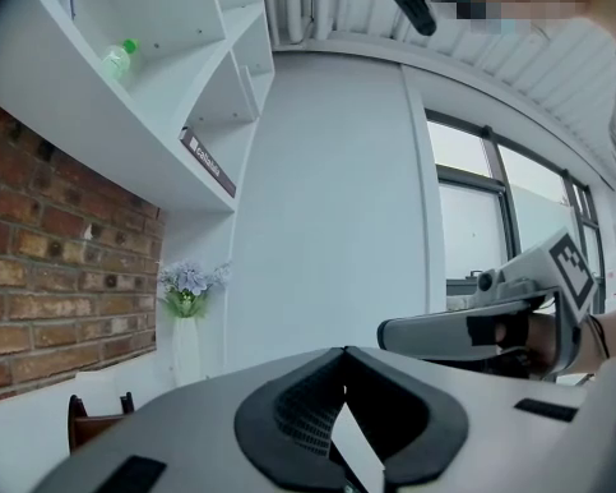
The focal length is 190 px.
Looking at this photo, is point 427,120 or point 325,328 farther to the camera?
point 427,120

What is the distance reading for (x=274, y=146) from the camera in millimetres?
932

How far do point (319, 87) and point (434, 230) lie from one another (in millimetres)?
1096

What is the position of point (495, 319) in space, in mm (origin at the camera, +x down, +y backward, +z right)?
(43, -76, 109)

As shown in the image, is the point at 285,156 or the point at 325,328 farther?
the point at 285,156

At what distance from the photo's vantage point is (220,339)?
1.582ft

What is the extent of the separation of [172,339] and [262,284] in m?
0.419

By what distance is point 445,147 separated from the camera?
1250 mm

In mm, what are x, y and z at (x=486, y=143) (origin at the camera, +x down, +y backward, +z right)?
(-1019, -1228, 1630)

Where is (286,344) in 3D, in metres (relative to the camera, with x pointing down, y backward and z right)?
(0.400, -0.745, -0.098)

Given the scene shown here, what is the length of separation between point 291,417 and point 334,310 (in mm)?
736

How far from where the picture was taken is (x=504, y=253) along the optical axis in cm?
103.0

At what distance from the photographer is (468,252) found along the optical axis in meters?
1.049

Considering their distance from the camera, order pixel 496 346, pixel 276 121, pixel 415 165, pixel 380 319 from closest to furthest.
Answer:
1. pixel 496 346
2. pixel 380 319
3. pixel 415 165
4. pixel 276 121

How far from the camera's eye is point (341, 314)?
0.756 metres

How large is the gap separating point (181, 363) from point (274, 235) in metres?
0.574

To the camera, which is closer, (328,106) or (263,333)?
(263,333)

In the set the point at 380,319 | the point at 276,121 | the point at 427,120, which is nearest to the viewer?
the point at 380,319

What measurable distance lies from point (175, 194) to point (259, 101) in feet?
1.511

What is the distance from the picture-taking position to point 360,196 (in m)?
0.856

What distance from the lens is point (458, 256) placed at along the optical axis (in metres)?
1.048

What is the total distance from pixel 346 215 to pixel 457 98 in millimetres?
1591

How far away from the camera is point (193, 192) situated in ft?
1.415
